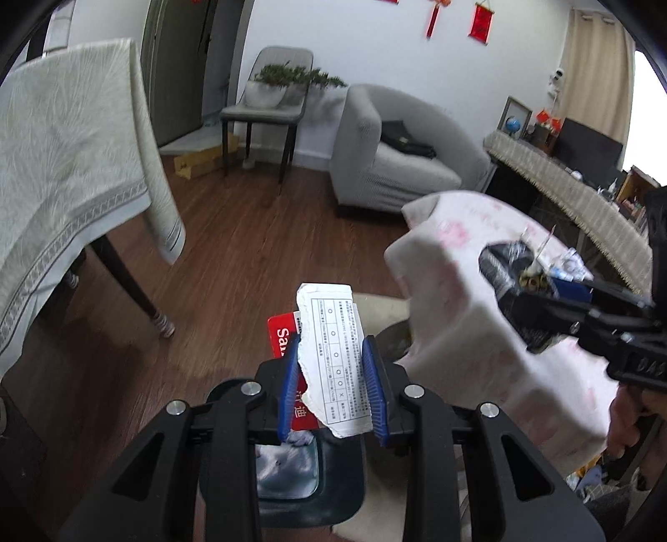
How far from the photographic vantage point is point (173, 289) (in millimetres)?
741

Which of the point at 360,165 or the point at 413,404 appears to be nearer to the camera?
the point at 413,404

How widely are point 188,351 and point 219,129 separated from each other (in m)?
2.43

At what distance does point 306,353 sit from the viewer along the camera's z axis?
0.11m

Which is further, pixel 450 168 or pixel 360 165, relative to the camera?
pixel 450 168

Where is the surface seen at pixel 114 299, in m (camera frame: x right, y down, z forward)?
(-0.740, 0.079, 0.642)

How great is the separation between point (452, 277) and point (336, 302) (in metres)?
0.16

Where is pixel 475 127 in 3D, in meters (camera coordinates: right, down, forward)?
(0.991, -1.024, 1.342)

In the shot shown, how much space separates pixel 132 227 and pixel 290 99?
108.0 centimetres

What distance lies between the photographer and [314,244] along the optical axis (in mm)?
1049

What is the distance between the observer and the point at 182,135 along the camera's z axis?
190.7cm

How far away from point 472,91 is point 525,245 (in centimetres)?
176.4

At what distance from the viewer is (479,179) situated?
1.05 m

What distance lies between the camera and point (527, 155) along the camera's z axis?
1.02 meters

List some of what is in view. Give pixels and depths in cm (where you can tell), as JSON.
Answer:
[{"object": "red card", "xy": [278, 338], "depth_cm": 12.6}, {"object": "pink-flowered round table", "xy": [450, 292], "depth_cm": 23.5}, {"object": "torn white printed paper", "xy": [333, 325], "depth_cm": 11.9}, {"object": "dark teal bin", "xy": [341, 480]}]

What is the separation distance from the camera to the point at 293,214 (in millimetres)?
1183

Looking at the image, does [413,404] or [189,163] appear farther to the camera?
[189,163]

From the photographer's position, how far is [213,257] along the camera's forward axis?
88.4 centimetres
